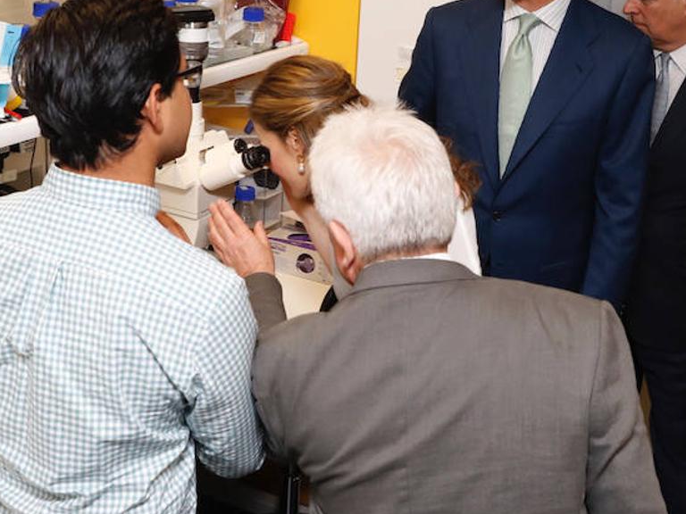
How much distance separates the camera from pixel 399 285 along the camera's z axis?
4.44 feet

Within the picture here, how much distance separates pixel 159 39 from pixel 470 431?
655 mm

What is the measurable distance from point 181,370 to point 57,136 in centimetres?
35

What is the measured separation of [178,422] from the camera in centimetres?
144

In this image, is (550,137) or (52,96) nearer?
(52,96)

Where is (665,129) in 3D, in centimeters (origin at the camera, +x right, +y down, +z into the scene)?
(79, -31, 260)

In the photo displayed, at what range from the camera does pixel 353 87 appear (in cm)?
214

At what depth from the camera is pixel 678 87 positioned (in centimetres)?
264

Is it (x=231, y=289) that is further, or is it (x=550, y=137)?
(x=550, y=137)

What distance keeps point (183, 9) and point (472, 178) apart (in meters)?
0.94

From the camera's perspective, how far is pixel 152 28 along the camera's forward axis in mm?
1398

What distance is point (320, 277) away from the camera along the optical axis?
281 cm

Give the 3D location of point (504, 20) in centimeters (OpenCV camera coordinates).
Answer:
(38, -55, 244)

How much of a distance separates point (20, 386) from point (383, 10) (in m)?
1.94

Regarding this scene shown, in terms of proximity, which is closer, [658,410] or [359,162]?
[359,162]

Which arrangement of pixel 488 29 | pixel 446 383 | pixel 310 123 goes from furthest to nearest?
pixel 488 29 → pixel 310 123 → pixel 446 383

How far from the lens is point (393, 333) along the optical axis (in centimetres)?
134

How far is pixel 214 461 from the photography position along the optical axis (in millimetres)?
1528

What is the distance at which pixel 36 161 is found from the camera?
106 inches

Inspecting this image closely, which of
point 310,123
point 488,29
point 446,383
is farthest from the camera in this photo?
point 488,29

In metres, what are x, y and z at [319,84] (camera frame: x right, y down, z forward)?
(-0.05, -0.34, 2.06)

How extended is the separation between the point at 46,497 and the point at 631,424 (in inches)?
30.8

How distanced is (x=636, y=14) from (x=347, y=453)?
5.65ft
